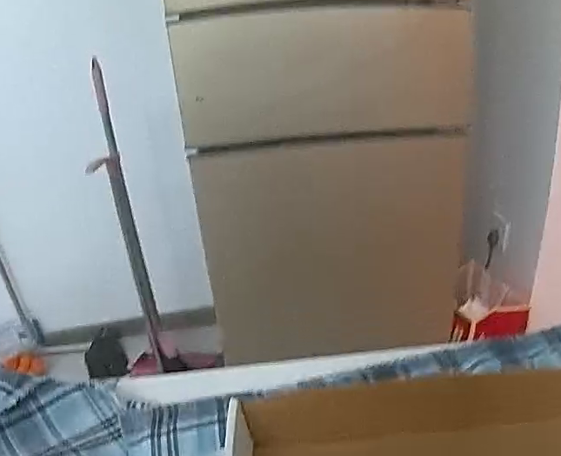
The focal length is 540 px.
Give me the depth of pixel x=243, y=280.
~105.5 cm
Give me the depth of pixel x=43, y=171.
~141.3 cm
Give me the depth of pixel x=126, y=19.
~127.6 cm
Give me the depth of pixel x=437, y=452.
~27.2 cm
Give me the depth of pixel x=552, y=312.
~127.7 cm
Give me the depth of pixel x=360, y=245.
~103.7 cm
